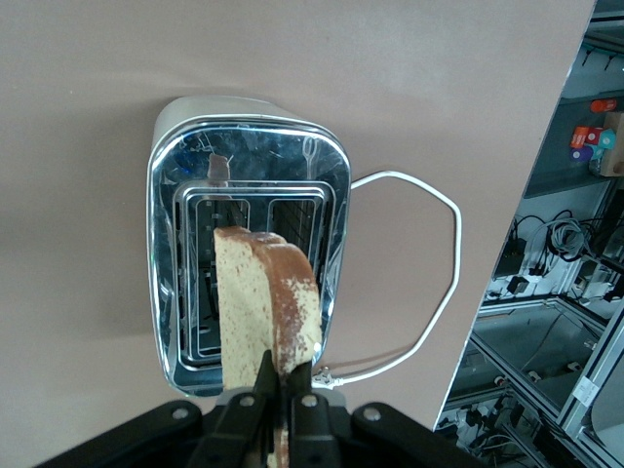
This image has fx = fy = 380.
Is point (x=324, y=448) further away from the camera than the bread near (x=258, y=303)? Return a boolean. False
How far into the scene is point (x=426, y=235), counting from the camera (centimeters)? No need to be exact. 59 centimeters.
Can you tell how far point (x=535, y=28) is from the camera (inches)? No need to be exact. 20 inches.
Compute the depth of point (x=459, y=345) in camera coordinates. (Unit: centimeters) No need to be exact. 73 centimeters.
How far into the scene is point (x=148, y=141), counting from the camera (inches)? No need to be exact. 16 inches.
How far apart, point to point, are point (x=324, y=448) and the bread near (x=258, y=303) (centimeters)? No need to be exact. 8 centimeters.
